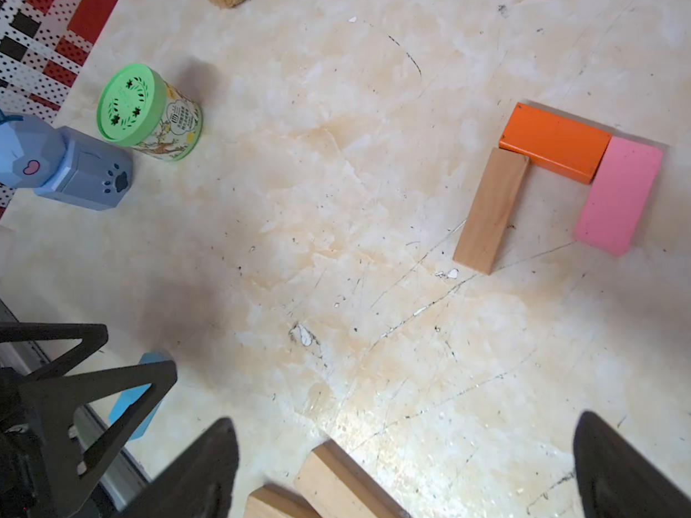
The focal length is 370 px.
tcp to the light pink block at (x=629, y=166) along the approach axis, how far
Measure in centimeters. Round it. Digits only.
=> 15
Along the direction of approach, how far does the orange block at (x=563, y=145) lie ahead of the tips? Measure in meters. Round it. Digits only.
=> 0.17
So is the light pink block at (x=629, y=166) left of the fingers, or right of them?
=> right
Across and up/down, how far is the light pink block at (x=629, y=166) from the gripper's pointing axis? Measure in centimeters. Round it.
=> 13 right and 2 up
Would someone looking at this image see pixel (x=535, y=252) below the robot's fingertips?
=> no
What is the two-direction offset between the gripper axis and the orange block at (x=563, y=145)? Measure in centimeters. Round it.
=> 10 right and 3 up
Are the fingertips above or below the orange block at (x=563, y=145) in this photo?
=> below
